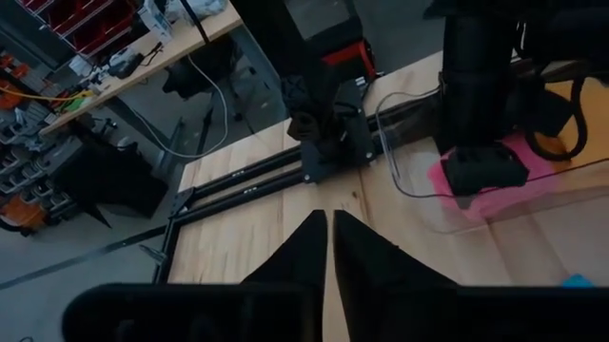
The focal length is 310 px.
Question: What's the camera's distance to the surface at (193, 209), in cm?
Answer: 61.8 centimetres

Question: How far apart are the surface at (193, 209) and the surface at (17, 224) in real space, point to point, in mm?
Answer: 3110 millimetres

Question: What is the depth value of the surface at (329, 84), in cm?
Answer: 41.1 centimetres

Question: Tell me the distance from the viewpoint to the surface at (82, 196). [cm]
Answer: 187.5 centimetres

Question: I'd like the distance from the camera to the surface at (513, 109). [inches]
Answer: 11.8 inches

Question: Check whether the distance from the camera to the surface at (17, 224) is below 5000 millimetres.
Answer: yes

